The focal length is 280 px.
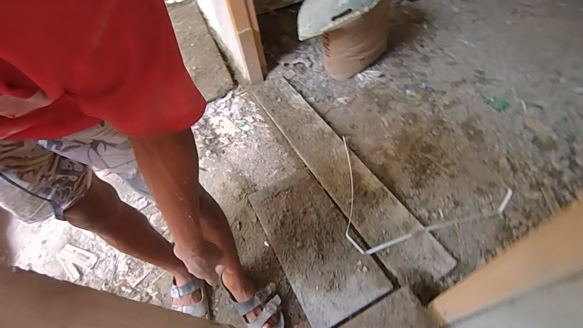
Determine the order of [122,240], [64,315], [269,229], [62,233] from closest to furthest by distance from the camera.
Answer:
[64,315] → [122,240] → [269,229] → [62,233]

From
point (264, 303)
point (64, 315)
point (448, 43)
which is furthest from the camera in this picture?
point (448, 43)

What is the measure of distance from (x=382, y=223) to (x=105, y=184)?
811mm

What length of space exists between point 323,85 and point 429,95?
525 mm

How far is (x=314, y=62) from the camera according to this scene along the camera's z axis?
1.575 m

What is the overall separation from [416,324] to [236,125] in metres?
1.053

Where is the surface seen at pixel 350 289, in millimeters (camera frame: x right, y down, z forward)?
(179, 378, 850)

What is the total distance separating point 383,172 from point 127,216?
0.879 metres

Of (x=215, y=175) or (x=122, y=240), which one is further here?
(x=215, y=175)

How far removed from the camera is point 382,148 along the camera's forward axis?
118.6 cm

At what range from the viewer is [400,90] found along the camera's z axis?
142.1 centimetres

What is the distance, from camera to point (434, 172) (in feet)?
3.634

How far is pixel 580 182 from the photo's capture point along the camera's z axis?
1054 millimetres

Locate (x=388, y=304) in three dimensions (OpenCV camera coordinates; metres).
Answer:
(0.246, 0.359, 0.721)

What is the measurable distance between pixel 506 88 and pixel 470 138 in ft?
1.429

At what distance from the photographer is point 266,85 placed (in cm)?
144.1

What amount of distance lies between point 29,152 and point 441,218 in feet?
3.622

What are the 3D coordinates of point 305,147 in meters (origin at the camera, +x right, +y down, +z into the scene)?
(0.058, -0.070, 1.180)

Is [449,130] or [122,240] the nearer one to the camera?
[122,240]

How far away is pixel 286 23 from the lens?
180.1cm

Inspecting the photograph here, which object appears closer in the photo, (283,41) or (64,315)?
(64,315)

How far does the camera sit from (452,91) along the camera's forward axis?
4.557ft

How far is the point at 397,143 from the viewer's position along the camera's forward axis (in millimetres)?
1233
